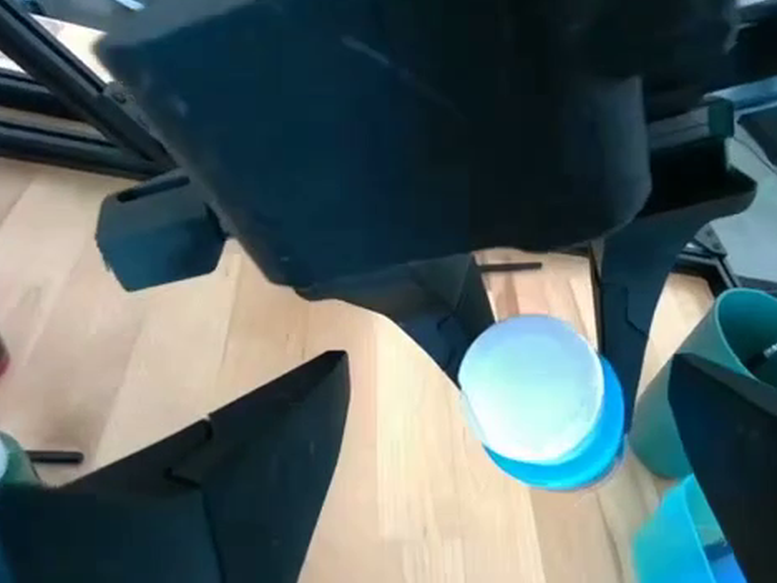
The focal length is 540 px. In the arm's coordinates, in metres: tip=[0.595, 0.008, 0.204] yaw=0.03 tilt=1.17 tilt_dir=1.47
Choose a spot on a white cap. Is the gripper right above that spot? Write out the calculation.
White cap: pixel (532, 376)
Going straight down, the gripper lands at: (517, 374)
Offset right in the image: about -0.001 m
Offset up in the image: about -0.007 m
Image right, in the arm's axes = (cos(yaw), sin(yaw)) = (cos(0.03), sin(0.03)) = (1.000, 0.030)
Image up, in the arm's axes = (-sin(yaw), cos(yaw)) = (-0.030, 1.000)
Move = offset right * image right + offset up * image up = -0.001 * (1.000, 0.030) + (-0.007) * (-0.030, 1.000) = (-0.001, -0.007) m
Goal = tip + move = (0.595, 0.008) + (-0.001, -0.007) = (0.594, 0.001) m
Distance to move = sqrt((-0.001)^2 + (-0.007)^2) = 0.007 m
Lined up (within 0.02 m)? 0.007 < 0.02, so yes
